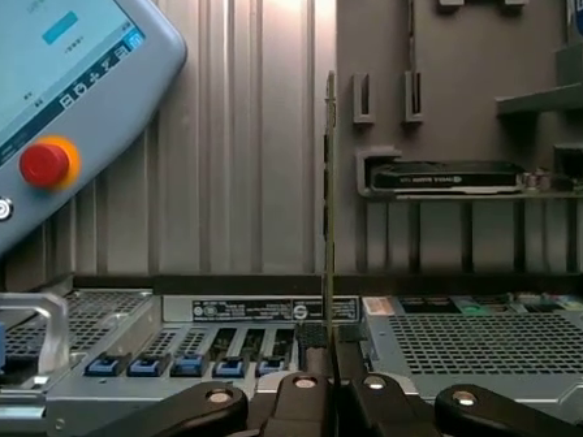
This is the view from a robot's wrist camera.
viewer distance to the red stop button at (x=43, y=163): 33.4 cm
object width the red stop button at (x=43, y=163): 3.1 cm
